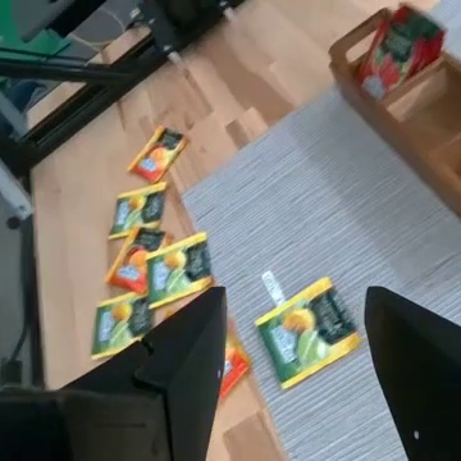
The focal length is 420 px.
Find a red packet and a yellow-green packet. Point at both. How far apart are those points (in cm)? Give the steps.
Red packet: pixel (151, 161), depth ≈ 54.9 cm
Yellow-green packet: pixel (181, 277), depth ≈ 43.7 cm
Gap in the image plane ≈ 15.2 cm
Depth gap = 54.9 - 43.7 = 11.2 cm
Distance = √(gap in the image plane² + depth gap²) = √(15.2² + 11.2²) = 18.9 cm
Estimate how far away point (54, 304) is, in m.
0.51
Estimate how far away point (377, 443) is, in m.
0.29
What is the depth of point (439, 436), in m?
0.07
